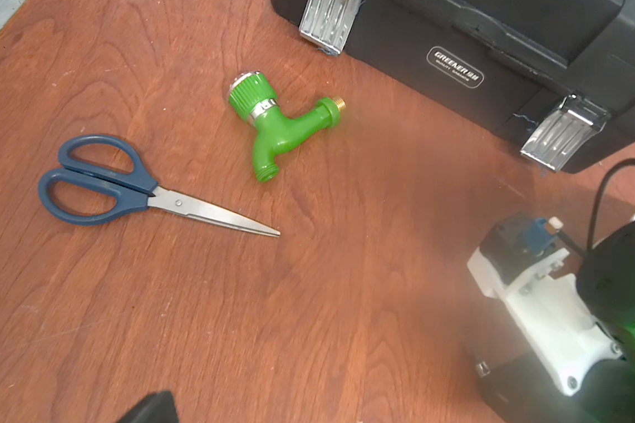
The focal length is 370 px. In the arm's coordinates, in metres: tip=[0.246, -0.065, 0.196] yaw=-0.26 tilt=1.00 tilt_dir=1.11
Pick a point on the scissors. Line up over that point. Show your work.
Scissors: at (137, 194)
Spot straight below the gripper: (271, 405)
Error right in the picture ≈ -0.112 m
Error up in the picture ≈ 0.128 m
Picture right, in the arm's axes = (cos(yaw), sin(yaw)) = (cos(-0.26), sin(-0.26)) = (0.966, -0.257)
Picture up, in the arm's axes = (-sin(yaw), cos(yaw)) = (0.257, 0.966)
Move = error right × picture right + error up × picture up = -0.112 × (0.966, -0.257) + 0.128 × (0.257, 0.966) = (-0.075, 0.152) m
Goal = tip + move = (0.246, -0.065) + (-0.075, 0.152) = (0.171, 0.087) m
Distance to move = √((-0.075)² + 0.152²) = 0.169 m
Lined up before the move (within 0.02 m)? 0.169 ≥ 0.02, so no
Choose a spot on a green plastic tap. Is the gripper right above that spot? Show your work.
Green plastic tap: at (252, 97)
Spot straight below the gripper: (271, 405)
Error right in the picture ≈ -0.042 m
Error up in the picture ≈ 0.211 m
Picture right, in the arm's axes = (cos(yaw), sin(yaw)) = (cos(-0.26), sin(-0.26)) = (0.966, -0.257)
Picture up, in the arm's axes = (-sin(yaw), cos(yaw)) = (0.257, 0.966)
Move = error right × picture right + error up × picture up = -0.042 × (0.966, -0.257) + 0.211 × (0.257, 0.966) = (0.014, 0.215) m
Goal = tip + move = (0.246, -0.065) + (0.014, 0.215) = (0.260, 0.150) m
Distance to move = √(0.014² + 0.215²) = 0.215 m
Lined up (within 0.02 m)? 0.215 ≥ 0.02, so no
